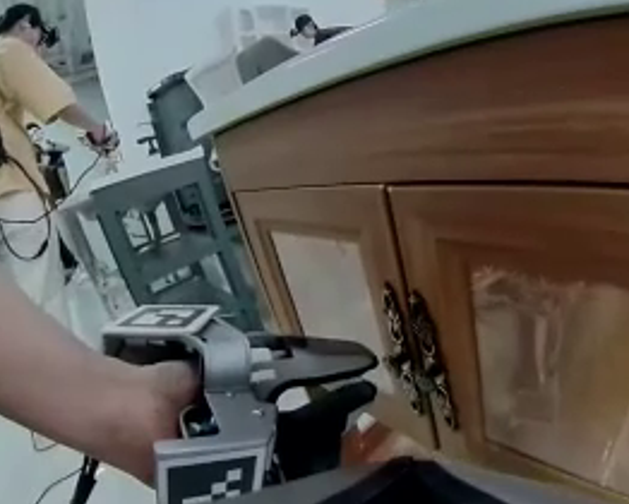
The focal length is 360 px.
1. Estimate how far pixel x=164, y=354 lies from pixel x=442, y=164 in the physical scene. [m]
The distance is about 0.207 m.
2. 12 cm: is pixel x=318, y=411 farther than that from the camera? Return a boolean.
True
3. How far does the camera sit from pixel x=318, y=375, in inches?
Estimated at 9.2 in.
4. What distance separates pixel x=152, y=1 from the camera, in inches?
Depth: 102.2 in.
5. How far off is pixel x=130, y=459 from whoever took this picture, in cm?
The camera is 16.9 cm from pixel x=130, y=459.
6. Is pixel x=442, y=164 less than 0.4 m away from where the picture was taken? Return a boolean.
True
